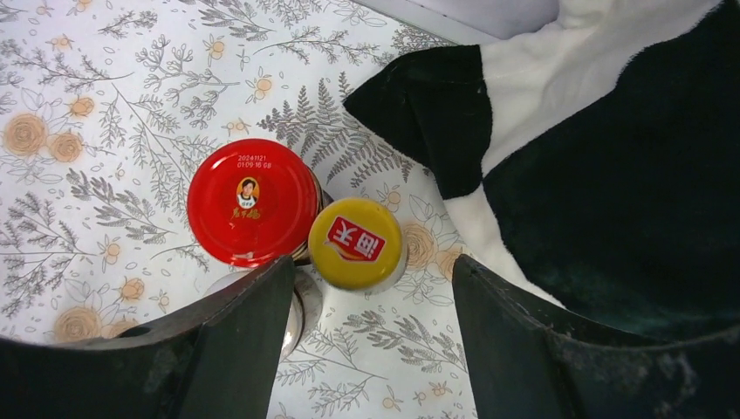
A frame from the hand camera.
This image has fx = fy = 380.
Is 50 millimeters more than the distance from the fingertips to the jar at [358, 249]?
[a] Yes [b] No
[a]
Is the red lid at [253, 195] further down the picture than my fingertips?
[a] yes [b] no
[b]
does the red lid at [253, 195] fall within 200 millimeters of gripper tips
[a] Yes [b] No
[a]
